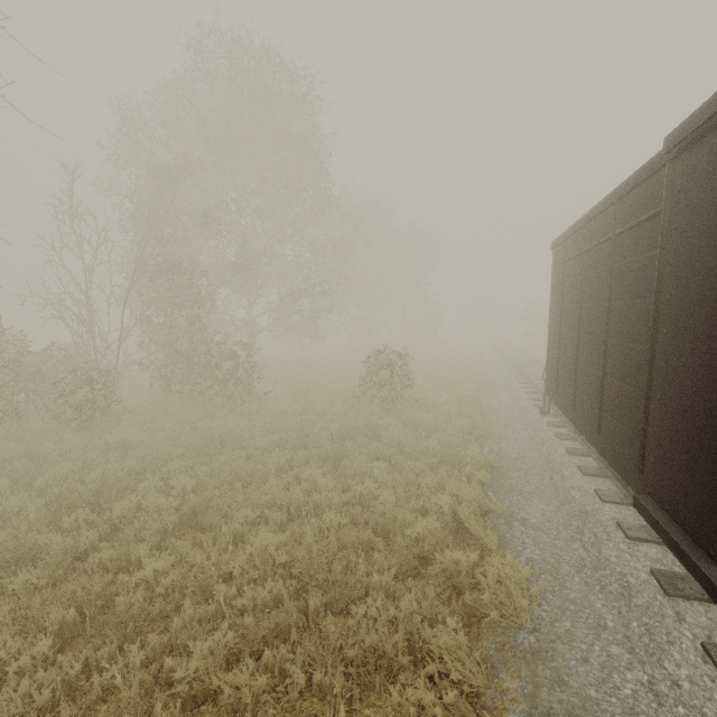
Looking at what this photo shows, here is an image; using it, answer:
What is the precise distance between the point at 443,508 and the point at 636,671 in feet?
10.8

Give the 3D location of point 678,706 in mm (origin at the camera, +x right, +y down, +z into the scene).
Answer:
(2661, 2894, 2982)

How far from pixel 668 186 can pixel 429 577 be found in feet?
16.9

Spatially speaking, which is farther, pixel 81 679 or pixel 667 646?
pixel 81 679

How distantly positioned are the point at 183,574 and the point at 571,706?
444 cm

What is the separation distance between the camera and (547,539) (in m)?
5.28

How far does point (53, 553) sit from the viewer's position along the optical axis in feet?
16.8

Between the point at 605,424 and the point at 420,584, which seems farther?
the point at 605,424

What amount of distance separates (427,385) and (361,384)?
11.6 feet

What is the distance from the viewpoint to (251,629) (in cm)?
396

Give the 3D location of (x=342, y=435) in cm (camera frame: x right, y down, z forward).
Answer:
(-49, 229, 1072)

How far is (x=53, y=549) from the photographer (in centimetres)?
504

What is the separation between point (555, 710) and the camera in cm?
306

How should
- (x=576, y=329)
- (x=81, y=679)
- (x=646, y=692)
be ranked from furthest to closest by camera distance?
(x=576, y=329), (x=81, y=679), (x=646, y=692)

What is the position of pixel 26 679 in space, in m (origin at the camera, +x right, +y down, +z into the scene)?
(-2.98, 2.88, 3.22)

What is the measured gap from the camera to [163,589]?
4.68 meters

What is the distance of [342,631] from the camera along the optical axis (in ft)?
12.5

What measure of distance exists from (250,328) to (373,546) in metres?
18.0

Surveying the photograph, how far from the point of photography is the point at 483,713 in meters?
3.35

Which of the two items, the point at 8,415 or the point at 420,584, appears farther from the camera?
the point at 8,415

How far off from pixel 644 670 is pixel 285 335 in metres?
22.1

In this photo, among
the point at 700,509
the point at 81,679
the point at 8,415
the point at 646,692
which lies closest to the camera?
the point at 700,509
